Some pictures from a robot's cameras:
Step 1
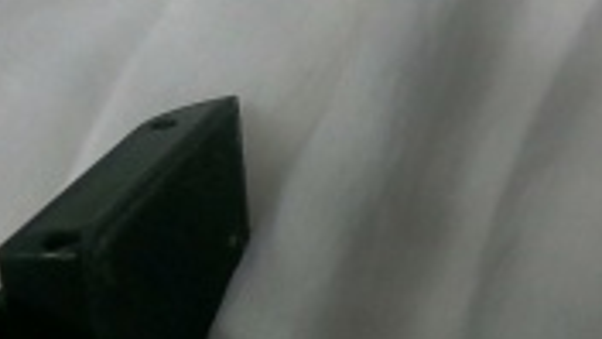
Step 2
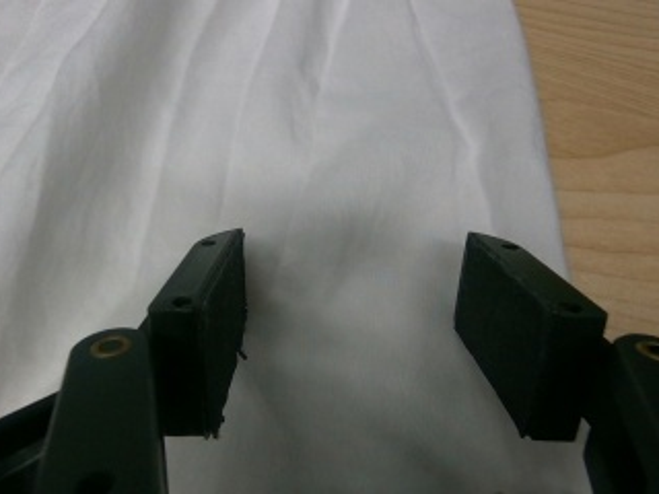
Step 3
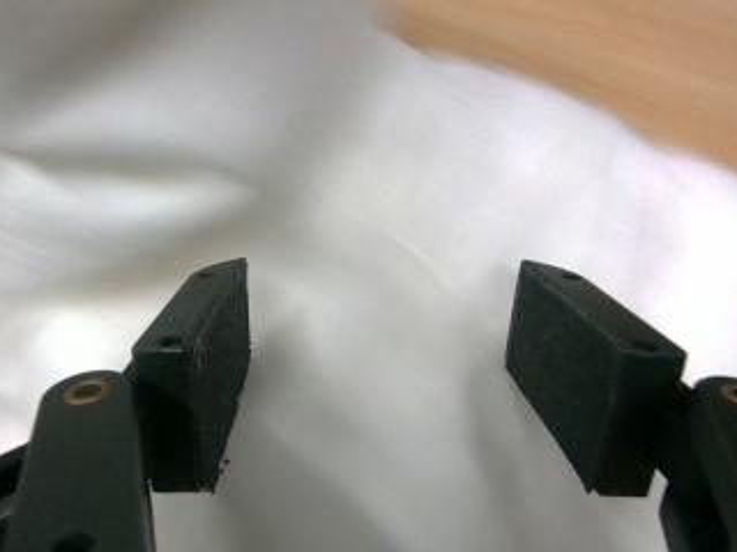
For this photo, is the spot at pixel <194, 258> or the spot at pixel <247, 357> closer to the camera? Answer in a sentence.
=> Between the spot at pixel <247, 357> and the spot at pixel <194, 258>, the nearer to the camera turns out to be the spot at pixel <247, 357>.
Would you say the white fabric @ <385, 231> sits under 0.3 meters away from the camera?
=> yes
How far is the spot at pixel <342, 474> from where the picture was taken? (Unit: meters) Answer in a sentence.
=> The spot at pixel <342, 474> is at a depth of 0.123 meters.
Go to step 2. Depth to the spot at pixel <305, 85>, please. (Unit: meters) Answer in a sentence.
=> From where the picture was taken, the spot at pixel <305, 85> is about 0.147 meters away.
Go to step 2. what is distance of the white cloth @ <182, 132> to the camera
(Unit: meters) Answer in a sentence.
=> The white cloth @ <182, 132> lies at roughly 0.139 meters from the camera.
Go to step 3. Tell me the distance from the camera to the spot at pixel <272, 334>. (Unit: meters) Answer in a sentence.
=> The distance from the camera to the spot at pixel <272, 334> is 0.140 meters.
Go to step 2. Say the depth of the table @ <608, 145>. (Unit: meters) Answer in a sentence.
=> Seen from the camera, the table @ <608, 145> lies at a depth of 0.142 meters.
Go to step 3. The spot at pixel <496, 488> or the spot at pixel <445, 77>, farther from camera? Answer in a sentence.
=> Between the spot at pixel <496, 488> and the spot at pixel <445, 77>, the greater distance from the camera belongs to the spot at pixel <445, 77>.
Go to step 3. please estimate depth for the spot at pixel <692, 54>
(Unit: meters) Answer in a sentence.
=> The camera sees the spot at pixel <692, 54> at a depth of 0.234 meters.
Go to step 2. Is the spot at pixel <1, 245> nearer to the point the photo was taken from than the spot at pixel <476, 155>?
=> yes
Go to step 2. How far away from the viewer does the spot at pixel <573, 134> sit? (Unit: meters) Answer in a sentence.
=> The image puts the spot at pixel <573, 134> at a depth of 0.144 meters.
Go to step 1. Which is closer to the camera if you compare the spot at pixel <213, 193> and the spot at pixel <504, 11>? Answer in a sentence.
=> Of the spot at pixel <213, 193> and the spot at pixel <504, 11>, the camera is closer to the spot at pixel <213, 193>.
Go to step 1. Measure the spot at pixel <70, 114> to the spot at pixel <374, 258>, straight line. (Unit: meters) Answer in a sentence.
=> The distance from the spot at pixel <70, 114> to the spot at pixel <374, 258> is 0.074 meters.
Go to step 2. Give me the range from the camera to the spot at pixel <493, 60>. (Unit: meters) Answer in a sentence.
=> From the lens, the spot at pixel <493, 60> is about 0.152 meters away.
